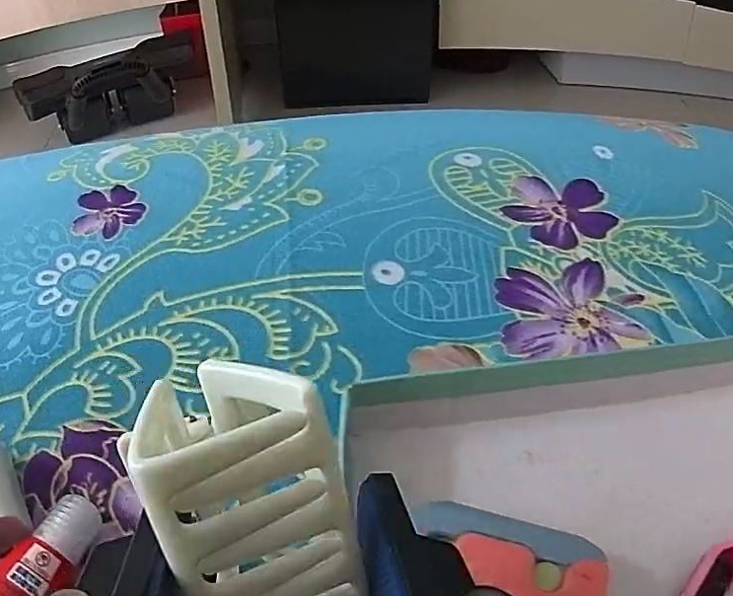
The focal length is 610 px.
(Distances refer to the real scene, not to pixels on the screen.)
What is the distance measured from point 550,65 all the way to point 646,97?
269 mm

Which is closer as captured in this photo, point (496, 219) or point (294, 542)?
point (294, 542)

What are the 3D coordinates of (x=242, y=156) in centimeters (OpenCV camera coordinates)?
(-7.2, -8.4, 34.6)

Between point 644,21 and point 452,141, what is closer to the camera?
point 452,141

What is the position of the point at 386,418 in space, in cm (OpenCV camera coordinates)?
(0.8, 4.5, 22.2)

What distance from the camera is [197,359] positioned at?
0.824 feet

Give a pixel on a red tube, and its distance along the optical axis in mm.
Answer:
(35, 571), 166 mm

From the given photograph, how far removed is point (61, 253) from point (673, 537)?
316mm

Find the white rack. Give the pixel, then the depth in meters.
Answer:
(252, 537), 0.087 meters

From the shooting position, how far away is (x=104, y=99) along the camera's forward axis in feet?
3.661

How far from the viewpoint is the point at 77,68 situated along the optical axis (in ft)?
3.766

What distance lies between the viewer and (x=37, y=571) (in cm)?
16.7

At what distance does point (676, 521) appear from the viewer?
0.199 metres

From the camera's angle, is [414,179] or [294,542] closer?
[294,542]

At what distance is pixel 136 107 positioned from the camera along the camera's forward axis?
1135 mm

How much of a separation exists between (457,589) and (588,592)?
111 mm

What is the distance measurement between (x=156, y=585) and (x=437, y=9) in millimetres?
1277

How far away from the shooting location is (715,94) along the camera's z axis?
1416mm

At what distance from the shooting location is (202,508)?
85 mm
